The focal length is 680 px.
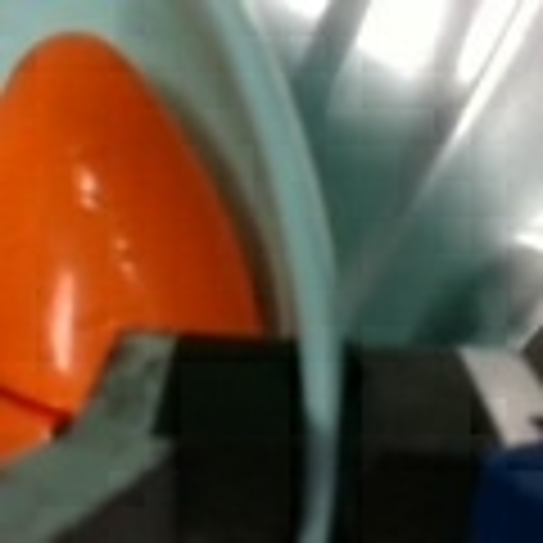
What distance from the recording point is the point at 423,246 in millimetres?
98

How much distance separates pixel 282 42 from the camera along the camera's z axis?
102mm

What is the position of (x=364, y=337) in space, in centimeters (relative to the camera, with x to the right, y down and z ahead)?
(1.1, 0.7, 10.4)

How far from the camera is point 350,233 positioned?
0.337 feet

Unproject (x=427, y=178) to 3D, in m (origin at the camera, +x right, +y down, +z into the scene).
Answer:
(0.019, -0.016, 0.097)

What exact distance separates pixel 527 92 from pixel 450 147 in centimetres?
1.2

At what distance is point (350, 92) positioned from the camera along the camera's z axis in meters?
0.100

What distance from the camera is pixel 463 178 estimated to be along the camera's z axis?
3.75 inches

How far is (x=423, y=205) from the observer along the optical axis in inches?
3.86

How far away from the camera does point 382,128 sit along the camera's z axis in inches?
3.90

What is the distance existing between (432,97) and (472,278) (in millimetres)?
26

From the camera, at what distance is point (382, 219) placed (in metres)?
0.101

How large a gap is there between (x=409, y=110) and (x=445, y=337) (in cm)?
3.2

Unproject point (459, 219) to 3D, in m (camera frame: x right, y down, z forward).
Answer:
(0.023, -0.010, 0.096)

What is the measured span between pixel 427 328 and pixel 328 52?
4.2cm

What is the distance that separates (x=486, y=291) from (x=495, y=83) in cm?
2.8

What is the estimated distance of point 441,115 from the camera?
96 millimetres
